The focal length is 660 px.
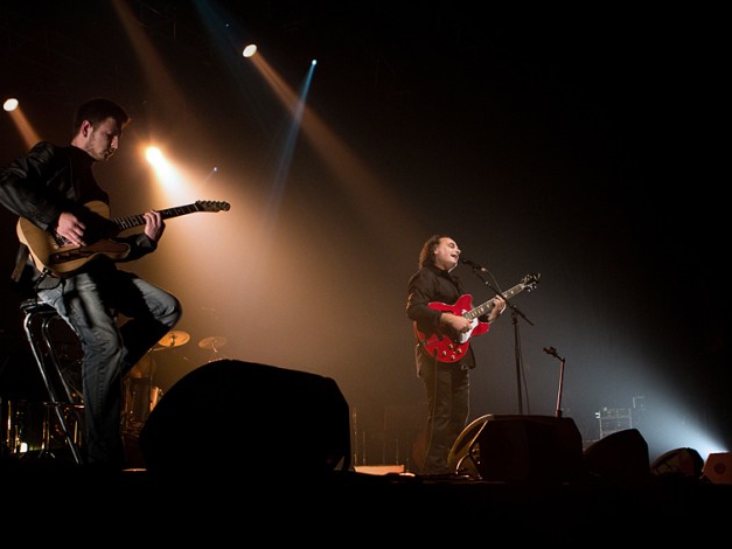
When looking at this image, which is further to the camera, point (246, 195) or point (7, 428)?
point (246, 195)

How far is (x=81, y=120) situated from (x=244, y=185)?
6.93 metres

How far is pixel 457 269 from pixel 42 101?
20.7 ft

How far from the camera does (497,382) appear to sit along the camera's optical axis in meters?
10.1

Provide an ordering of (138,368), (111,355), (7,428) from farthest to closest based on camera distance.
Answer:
(138,368) > (7,428) > (111,355)

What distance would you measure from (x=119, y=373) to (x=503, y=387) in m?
7.70

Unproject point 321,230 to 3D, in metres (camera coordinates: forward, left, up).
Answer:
(10.85, 0.73, 0.72)

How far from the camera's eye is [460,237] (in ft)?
34.5

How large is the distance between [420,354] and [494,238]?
15.2 feet

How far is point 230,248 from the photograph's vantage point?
10.7 m

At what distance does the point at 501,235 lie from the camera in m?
10.4

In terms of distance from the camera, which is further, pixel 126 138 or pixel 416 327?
pixel 126 138

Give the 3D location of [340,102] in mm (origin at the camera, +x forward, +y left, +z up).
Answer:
(10366, 404, 2709)

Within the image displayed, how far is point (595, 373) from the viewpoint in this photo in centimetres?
988

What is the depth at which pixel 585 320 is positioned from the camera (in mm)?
10207

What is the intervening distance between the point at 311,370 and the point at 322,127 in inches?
154

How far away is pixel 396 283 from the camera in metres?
10.7

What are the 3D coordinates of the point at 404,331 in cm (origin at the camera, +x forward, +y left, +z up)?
(1062, -62, -91)

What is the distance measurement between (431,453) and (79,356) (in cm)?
456

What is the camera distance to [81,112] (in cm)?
374

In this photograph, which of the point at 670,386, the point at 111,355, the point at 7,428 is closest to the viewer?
the point at 111,355

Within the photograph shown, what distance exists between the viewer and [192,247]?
34.5 ft

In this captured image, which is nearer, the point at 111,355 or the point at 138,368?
the point at 111,355
